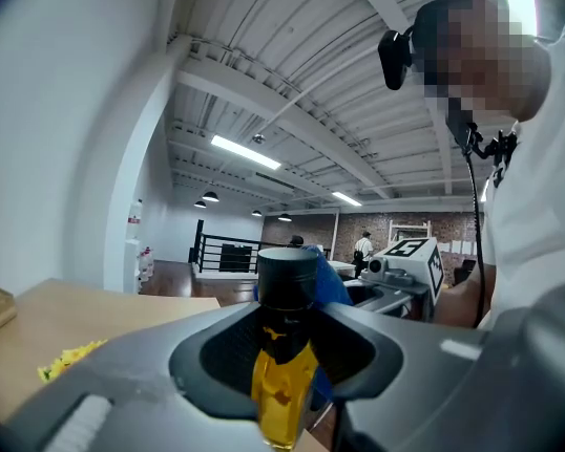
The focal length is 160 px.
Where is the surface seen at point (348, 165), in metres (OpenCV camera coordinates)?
(1.179, -1.084, 2.613)

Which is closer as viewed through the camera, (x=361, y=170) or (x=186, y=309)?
(x=186, y=309)

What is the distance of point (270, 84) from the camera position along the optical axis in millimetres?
1538

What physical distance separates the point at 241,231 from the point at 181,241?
1969 millimetres

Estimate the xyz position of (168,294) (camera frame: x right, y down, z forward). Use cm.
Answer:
(-181.3, 111.2, 210.2)

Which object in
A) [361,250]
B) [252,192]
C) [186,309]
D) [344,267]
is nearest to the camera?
[186,309]

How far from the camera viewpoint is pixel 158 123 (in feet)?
5.586

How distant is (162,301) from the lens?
0.676 metres

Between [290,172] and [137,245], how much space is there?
3.741m

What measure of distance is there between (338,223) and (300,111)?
4.268m

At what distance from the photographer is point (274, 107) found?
163.9cm

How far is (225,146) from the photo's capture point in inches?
83.03

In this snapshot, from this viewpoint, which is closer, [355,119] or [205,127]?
[355,119]

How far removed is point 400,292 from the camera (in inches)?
5.44

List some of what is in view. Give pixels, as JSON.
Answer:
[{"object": "bottle", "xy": [281, 384]}]

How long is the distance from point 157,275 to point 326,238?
202.93 inches

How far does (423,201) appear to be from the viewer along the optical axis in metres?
3.390

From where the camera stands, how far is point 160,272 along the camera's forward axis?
2932 millimetres
